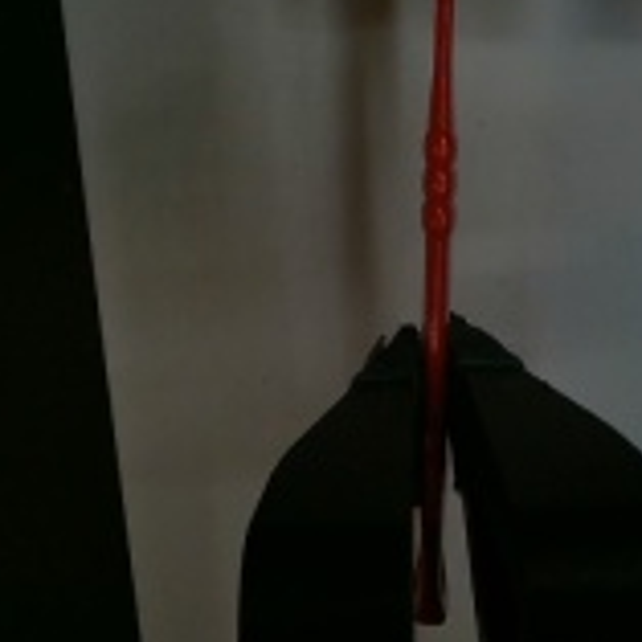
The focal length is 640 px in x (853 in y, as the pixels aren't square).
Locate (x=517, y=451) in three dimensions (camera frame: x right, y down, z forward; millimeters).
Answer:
(27, 13, 85)

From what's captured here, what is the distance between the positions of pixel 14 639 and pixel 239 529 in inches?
2.97

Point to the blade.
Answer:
(447, 124)

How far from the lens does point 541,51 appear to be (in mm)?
151

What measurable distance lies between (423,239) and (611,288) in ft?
0.161

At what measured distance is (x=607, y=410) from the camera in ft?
0.524

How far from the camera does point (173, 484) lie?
0.613 ft

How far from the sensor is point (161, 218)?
17.7 centimetres

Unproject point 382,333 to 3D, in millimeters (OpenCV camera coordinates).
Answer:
(16, 2, 169)

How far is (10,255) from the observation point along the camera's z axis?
0.615 ft

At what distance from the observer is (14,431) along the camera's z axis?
0.639 feet

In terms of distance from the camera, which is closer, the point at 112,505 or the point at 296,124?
the point at 296,124

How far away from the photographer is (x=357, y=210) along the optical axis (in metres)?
0.166

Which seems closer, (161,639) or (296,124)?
(296,124)

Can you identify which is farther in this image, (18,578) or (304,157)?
(18,578)

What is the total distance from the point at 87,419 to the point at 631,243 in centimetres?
15.2

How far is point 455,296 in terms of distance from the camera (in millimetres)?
163

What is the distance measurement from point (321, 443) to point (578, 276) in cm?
9.4
